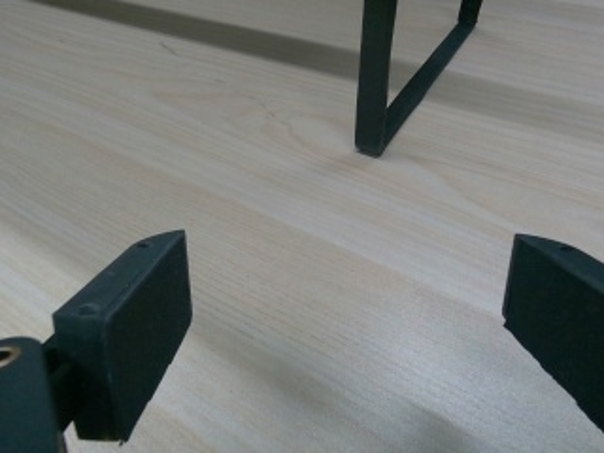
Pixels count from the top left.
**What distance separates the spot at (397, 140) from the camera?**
223 mm

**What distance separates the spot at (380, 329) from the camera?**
143 mm

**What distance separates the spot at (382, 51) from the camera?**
171 mm

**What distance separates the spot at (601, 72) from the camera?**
278 mm

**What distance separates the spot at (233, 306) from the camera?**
150 mm

